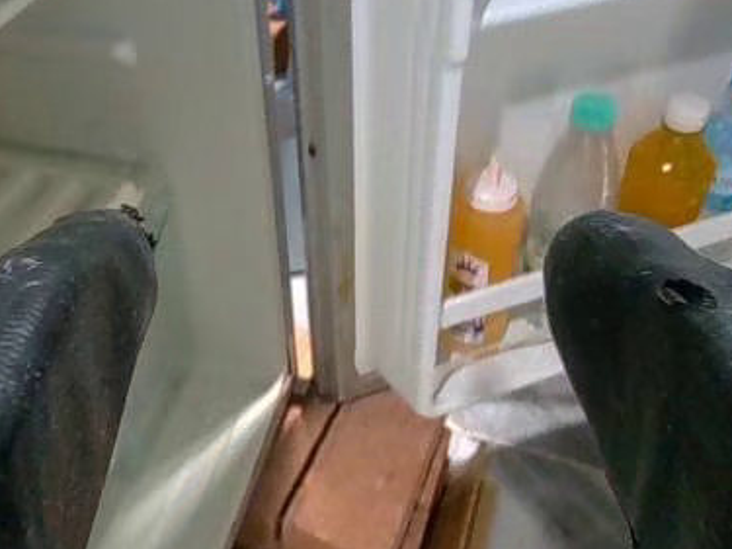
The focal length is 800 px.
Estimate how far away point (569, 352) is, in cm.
9.8
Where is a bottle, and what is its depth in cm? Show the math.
Position in the image: (672, 168)
Endpoints: (634, 145), (715, 171)
Size in pixels = √((715 - 634)² + (171 - 145)²) = 85 px
True size ≈ 6.5 cm
Depth = focal length · true size / size in pixels = 800 · 6.5 / 85 = 61.2 cm
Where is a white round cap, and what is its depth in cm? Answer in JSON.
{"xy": [686, 110], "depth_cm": 57.1}
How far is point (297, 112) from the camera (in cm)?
51.9
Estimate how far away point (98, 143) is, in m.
0.570
